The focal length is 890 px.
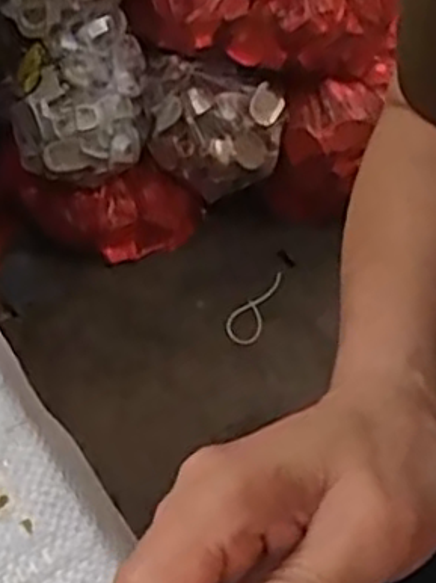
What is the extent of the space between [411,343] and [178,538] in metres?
0.107

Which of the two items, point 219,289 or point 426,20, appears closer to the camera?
point 426,20

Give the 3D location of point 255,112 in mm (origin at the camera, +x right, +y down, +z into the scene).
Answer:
(51, -241, 1219)

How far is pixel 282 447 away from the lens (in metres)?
0.219

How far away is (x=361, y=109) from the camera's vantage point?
1.283 meters

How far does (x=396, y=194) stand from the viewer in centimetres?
33.7

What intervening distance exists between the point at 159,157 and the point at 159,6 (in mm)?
198

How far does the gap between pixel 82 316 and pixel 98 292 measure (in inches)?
1.94

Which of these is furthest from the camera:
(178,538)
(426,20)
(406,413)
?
(426,20)

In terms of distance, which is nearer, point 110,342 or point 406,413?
point 406,413

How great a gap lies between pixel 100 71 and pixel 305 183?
1.059 ft

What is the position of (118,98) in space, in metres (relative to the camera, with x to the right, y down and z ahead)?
(-0.134, -0.257, 1.210)

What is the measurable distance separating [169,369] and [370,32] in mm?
549

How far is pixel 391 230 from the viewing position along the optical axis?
322mm

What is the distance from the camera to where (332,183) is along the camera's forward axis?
4.126ft

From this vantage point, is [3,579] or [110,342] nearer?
[3,579]

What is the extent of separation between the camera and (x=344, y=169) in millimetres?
1261

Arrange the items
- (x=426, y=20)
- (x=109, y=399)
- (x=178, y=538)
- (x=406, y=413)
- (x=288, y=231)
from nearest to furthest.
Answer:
1. (x=178, y=538)
2. (x=406, y=413)
3. (x=426, y=20)
4. (x=109, y=399)
5. (x=288, y=231)

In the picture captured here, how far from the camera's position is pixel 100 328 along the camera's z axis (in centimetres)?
122.1

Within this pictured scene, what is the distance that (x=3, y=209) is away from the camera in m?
1.259

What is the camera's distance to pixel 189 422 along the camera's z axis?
118.2 centimetres

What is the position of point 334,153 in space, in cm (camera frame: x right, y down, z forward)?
(16.3, -19.3, 126.6)

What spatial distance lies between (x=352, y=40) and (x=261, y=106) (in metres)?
0.162
